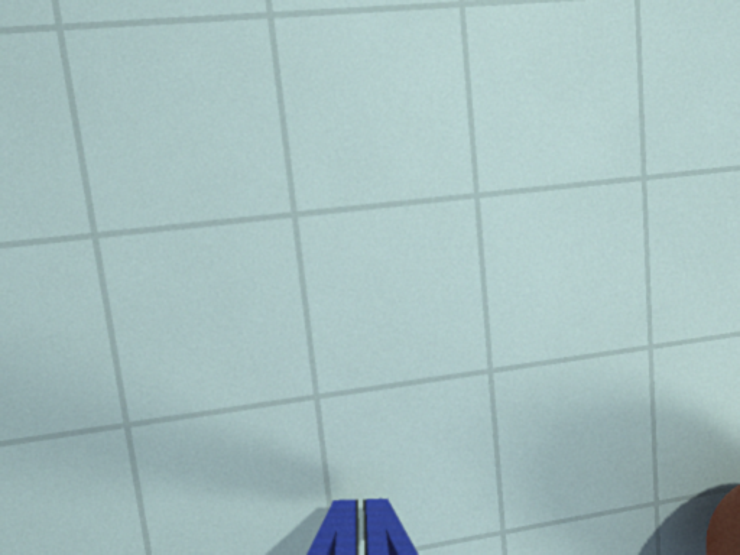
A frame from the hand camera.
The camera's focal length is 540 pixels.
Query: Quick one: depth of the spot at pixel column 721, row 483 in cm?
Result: Roughly 12.9 centimeters from the viewpoint.
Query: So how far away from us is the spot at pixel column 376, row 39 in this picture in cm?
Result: Estimated at 10.6 centimeters.
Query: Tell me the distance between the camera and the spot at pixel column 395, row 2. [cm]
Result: The spot at pixel column 395, row 2 sits about 10.5 centimeters away.
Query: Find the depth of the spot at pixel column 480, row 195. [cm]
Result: Maybe 11.2 centimeters.
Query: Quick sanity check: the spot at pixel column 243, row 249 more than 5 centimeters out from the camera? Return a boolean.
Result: True
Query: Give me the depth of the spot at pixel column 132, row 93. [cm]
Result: It's 10.1 centimeters away.
